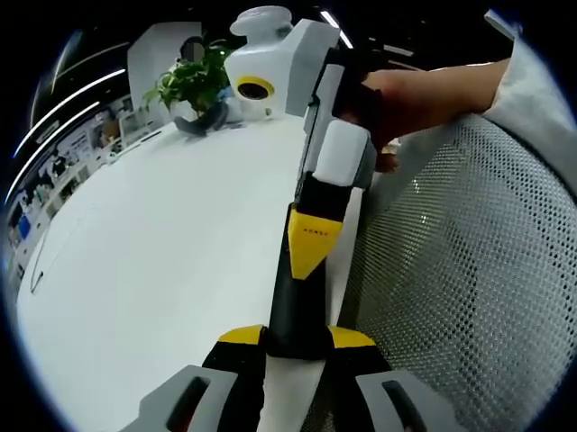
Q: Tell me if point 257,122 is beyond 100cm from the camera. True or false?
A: False.
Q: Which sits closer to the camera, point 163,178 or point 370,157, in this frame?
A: Point 370,157.
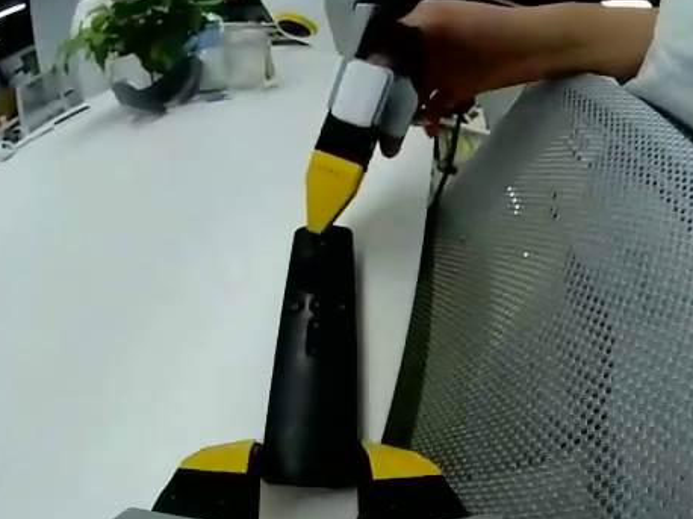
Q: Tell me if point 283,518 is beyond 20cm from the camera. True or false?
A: False.
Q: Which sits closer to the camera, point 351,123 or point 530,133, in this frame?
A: Point 351,123.
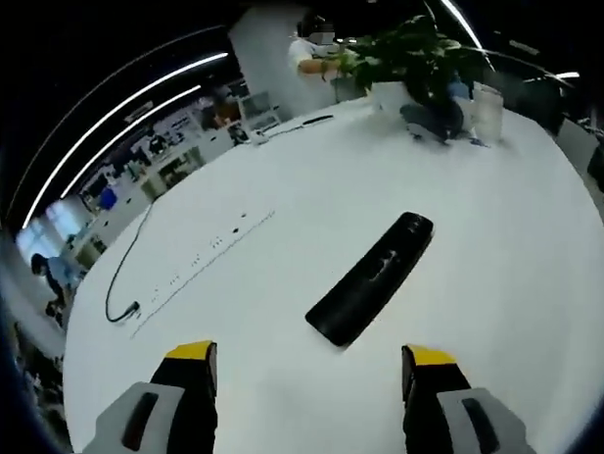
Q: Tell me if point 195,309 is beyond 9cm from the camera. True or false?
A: True.
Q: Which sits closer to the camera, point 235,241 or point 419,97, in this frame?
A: Point 235,241.
